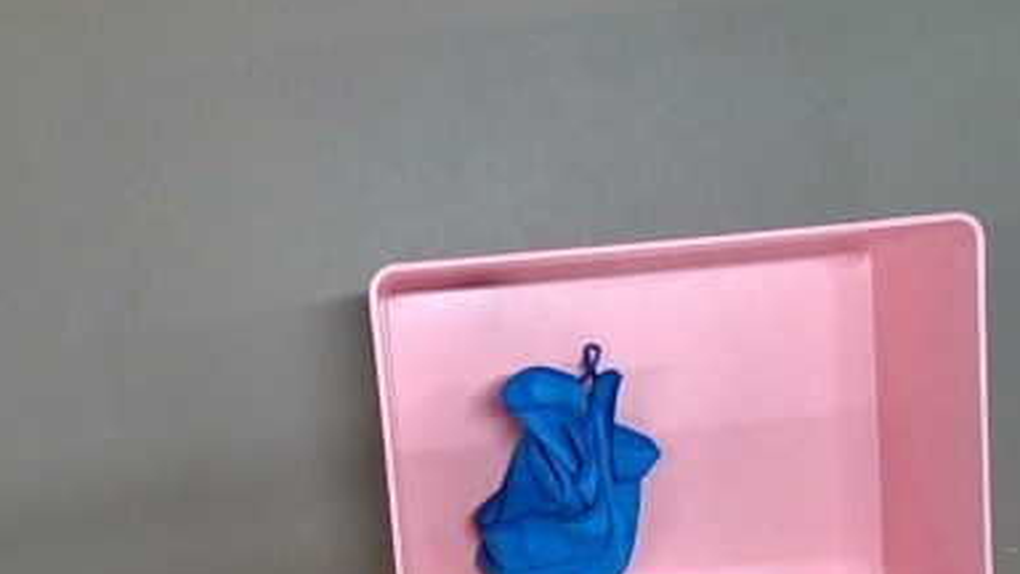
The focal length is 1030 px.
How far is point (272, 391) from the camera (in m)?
0.637
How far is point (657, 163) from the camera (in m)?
0.621
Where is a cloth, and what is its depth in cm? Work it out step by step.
Location: (561, 522)
Opposite edges: (506, 475), (639, 503)
Apparent size = √((639 − 506)² + (503 − 475)²) = 136 px
Actual size ≈ 8.1 cm
Depth = focal length × actual size ÷ apparent size = 1030 × 8.1 ÷ 136 = 61.3 cm
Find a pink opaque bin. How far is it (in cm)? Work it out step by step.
Location: (803, 365)
Opposite edges: (390, 490), (985, 436)
Apparent size = √((985 − 390)² + (490 − 436)²) = 597 px
Actual size ≈ 33.5 cm
Depth = focal length × actual size ÷ apparent size = 1030 × 33.5 ÷ 597 = 57.8 cm
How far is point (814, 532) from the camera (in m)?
0.648
